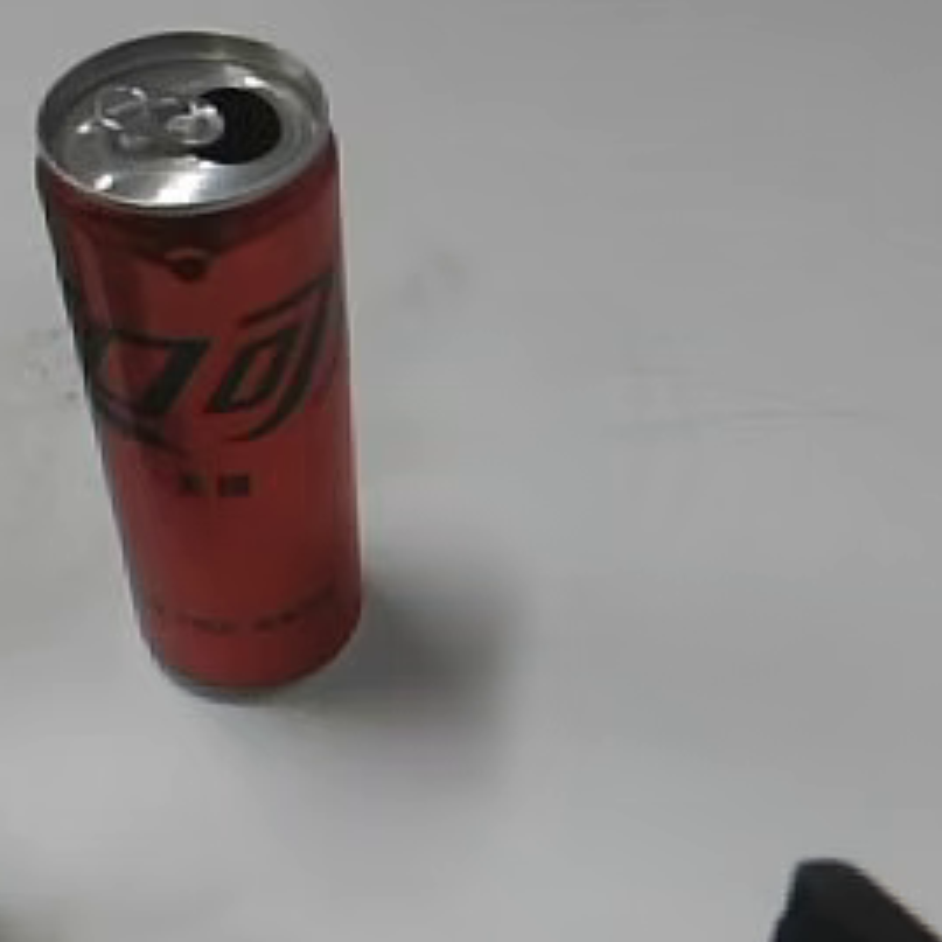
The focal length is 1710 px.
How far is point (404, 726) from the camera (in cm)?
39.2
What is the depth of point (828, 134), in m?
0.53
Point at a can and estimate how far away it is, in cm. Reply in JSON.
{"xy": [190, 180], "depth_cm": 29.3}
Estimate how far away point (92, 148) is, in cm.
29.9
